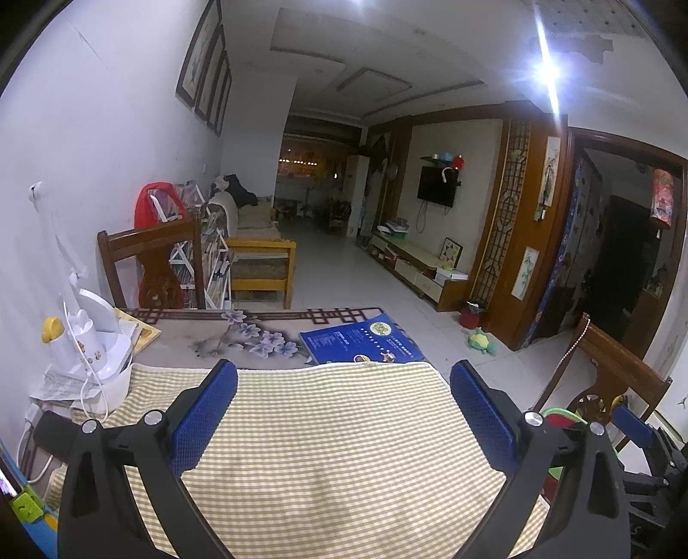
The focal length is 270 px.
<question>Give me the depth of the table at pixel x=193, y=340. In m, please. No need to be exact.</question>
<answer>0.5 m.</answer>
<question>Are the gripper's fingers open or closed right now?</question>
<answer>The fingers look wide open, with nothing between them.</answer>
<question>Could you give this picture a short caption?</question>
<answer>Dark robot fingers reach over a checked tablecloth in a home with a long living room beyond.</answer>
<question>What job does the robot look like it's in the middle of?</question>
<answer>None clear; perhaps waiting to start</answer>
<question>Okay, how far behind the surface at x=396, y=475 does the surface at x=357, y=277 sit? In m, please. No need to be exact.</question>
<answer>2.8 m.</answer>
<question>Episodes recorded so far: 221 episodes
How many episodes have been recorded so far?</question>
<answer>So far, 221 episodes have been recorded.</answer>
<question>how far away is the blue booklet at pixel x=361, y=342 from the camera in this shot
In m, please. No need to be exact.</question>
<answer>0.6 m.</answer>
